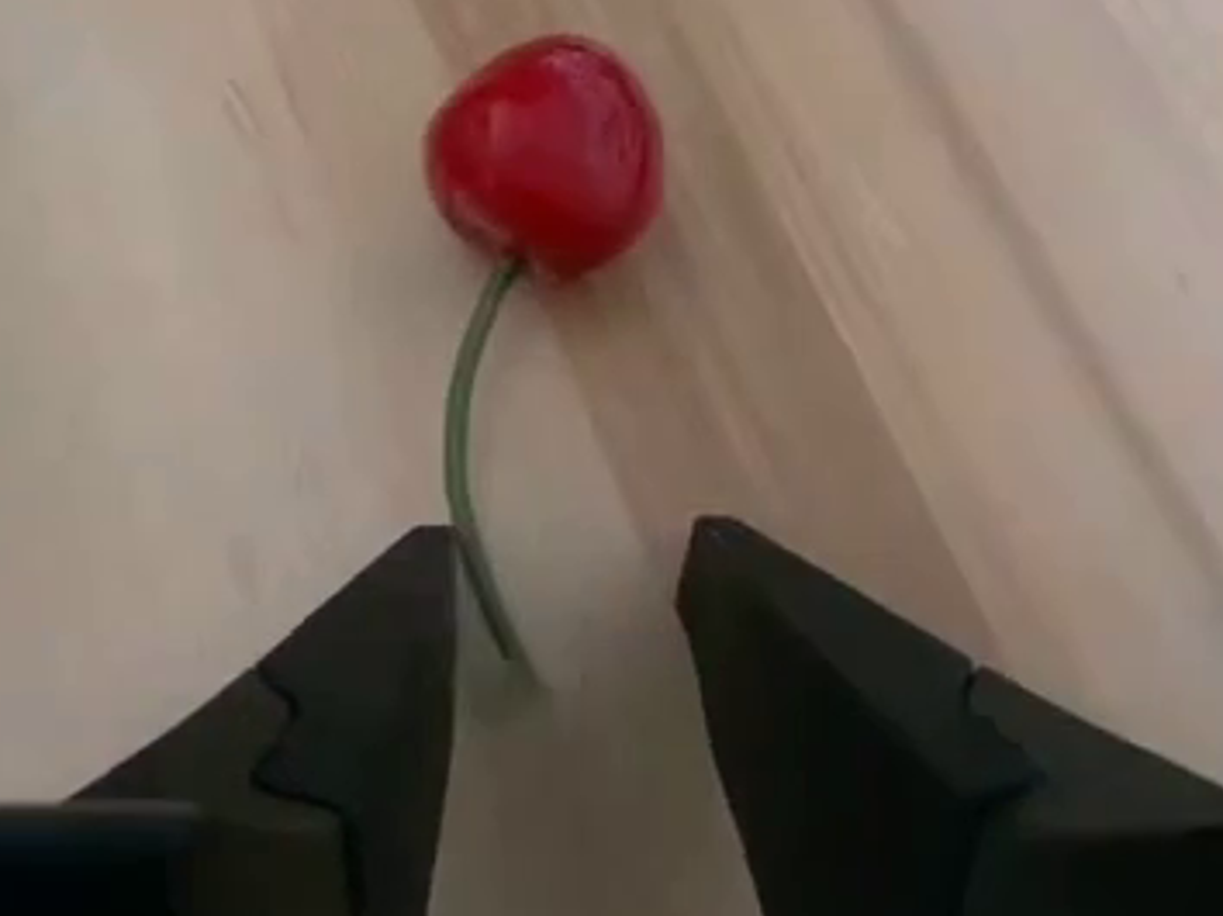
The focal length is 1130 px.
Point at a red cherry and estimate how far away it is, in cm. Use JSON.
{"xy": [547, 164], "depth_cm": 9.6}
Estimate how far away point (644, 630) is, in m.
0.094
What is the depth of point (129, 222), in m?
0.105
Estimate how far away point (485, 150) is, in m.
0.097
